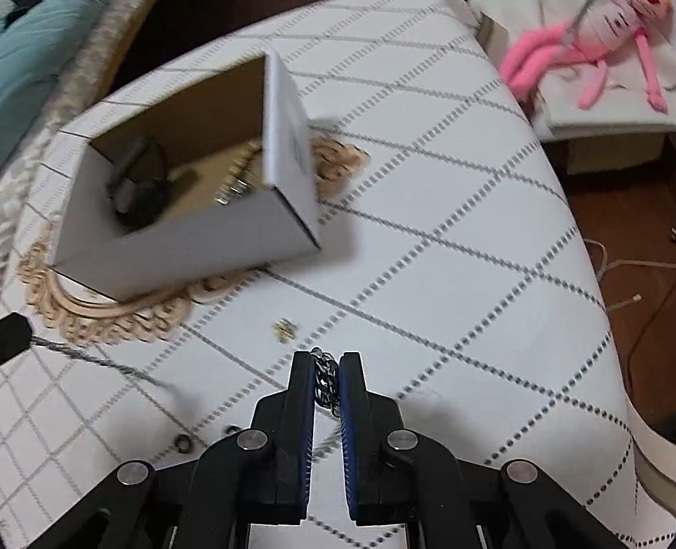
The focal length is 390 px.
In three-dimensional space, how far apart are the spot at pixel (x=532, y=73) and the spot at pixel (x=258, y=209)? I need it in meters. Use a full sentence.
As the crow flies, the spot at pixel (x=532, y=73) to the spot at pixel (x=258, y=209) is 0.557 meters.

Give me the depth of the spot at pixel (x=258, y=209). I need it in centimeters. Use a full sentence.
Measured from the camera, the spot at pixel (x=258, y=209) is 18.5 centimeters away.

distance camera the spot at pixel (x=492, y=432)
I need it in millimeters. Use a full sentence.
Measured from the camera, the spot at pixel (x=492, y=432) is 168 millimeters away.

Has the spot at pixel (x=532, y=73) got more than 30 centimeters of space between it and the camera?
yes

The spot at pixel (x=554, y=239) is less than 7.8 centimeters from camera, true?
no

